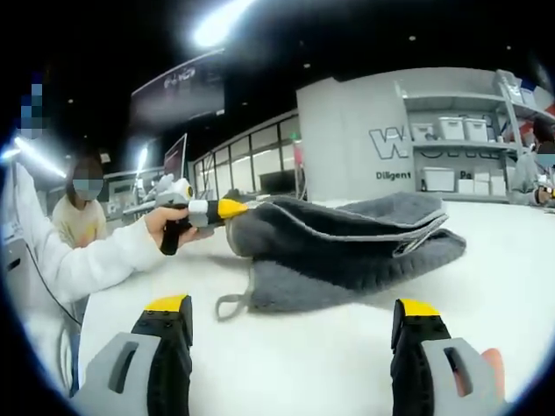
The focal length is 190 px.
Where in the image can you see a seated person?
(80, 216)

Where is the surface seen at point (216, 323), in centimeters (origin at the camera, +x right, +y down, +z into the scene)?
(-6.2, 11.3, 15.1)

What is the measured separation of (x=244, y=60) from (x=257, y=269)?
8.949 feet

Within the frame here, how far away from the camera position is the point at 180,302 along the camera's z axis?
84 mm

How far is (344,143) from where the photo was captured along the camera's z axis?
8.400 ft

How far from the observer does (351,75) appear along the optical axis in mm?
2240

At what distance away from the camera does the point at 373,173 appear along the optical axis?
2404 millimetres

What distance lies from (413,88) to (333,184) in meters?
2.05

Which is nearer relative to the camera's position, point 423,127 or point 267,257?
point 267,257

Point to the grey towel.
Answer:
(347, 247)

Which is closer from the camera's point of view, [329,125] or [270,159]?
[329,125]

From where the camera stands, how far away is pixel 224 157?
5.27 metres

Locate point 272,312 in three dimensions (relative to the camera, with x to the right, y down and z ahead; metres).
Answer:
(-0.006, 0.105, 0.167)

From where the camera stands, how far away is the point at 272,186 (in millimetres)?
4177

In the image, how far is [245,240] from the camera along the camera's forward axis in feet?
0.95

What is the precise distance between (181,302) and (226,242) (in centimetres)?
37.7

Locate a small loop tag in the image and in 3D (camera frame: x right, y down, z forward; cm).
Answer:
(231, 305), at (-5.3, 10.9, 18.4)

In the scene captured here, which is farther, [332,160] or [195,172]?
[195,172]

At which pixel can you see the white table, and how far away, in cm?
(286, 365), 9.7 cm

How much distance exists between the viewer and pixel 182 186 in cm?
32.4

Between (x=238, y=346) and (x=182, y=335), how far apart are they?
0.08m
